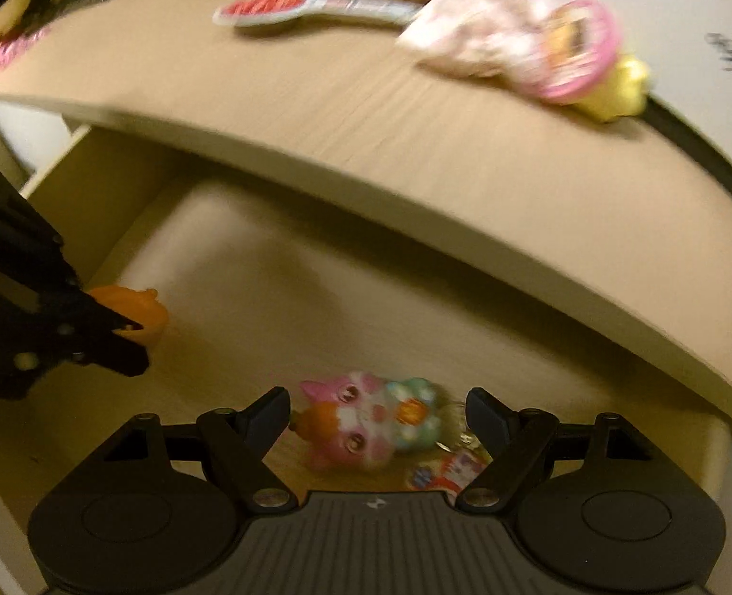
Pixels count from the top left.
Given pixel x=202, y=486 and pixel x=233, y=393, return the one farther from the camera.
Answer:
Pixel x=233, y=393.
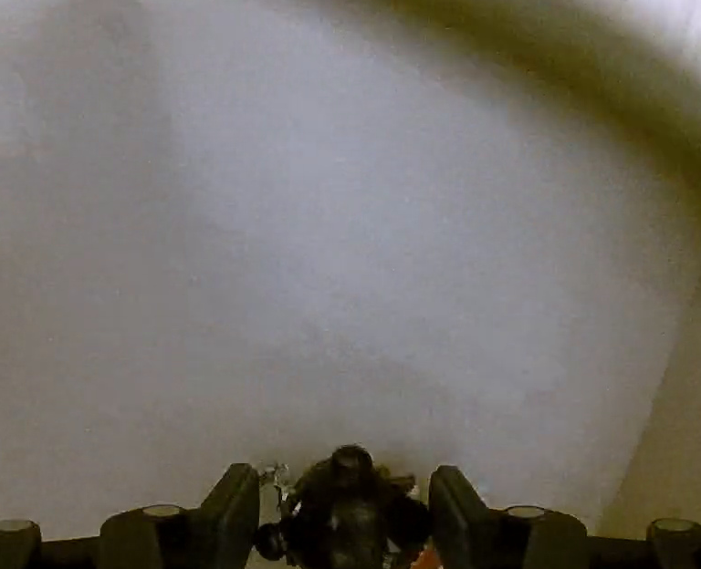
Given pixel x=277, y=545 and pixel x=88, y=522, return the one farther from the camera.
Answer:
Pixel x=88, y=522.
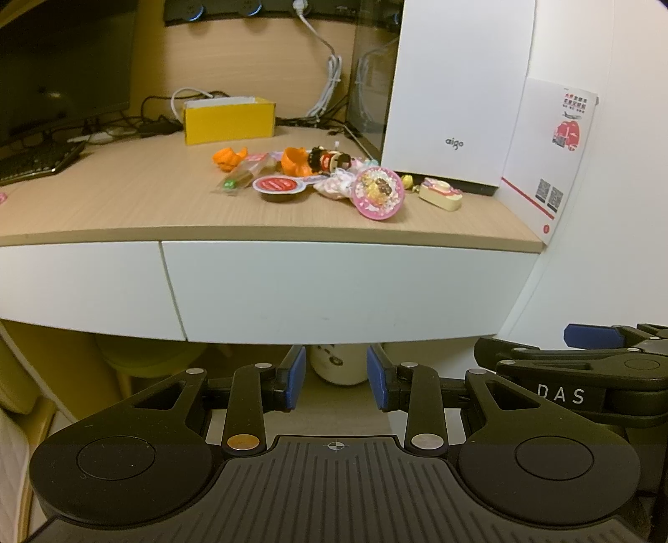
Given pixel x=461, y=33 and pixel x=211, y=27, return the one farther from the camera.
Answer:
Pixel x=211, y=27.
